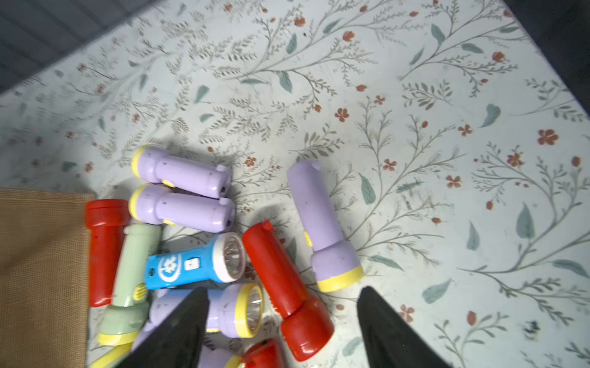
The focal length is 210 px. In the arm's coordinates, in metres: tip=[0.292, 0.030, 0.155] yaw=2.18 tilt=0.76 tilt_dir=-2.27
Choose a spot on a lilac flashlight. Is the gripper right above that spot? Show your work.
Lilac flashlight: at (158, 167)
Where the gripper would land: (314, 269)
Offset right in the image: about -0.189 m
Offset up in the image: about 0.104 m
Image right, in the arm's axes = (cos(yaw), sin(yaw)) = (cos(2.18), sin(2.18)) = (-0.572, 0.820)
Image up, in the arm's axes = (-sin(yaw), cos(yaw)) = (-0.820, -0.572)
Move = offset right * image right + offset up * image up = -0.189 * (-0.572, 0.820) + 0.104 * (-0.820, -0.572) = (0.023, -0.214) m
New position = tip + move = (0.292, 0.030) + (0.023, -0.214) = (0.315, -0.184) m
Length of the move = sqrt(0.023^2 + (-0.214)^2) = 0.215 m
Lined up (within 0.02 m)? 0.215 >= 0.02, so no
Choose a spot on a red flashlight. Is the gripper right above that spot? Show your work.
Red flashlight: at (306, 326)
Where the gripper would land: (314, 269)
Offset right in the image: about -0.008 m
Offset up in the image: about -0.045 m
Image right, in the arm's axes = (cos(yaw), sin(yaw)) = (cos(2.18), sin(2.18)) = (-0.572, 0.820)
Image up, in the arm's axes = (-sin(yaw), cos(yaw)) = (-0.820, -0.572)
Move = offset right * image right + offset up * image up = -0.008 * (-0.572, 0.820) + (-0.045) * (-0.820, -0.572) = (0.041, 0.019) m
New position = tip + move = (0.292, 0.030) + (0.041, 0.019) = (0.333, 0.049) m
Length of the move = sqrt(0.041^2 + 0.019^2) = 0.045 m
Lined up (within 0.02 m)? 0.045 >= 0.02, so no
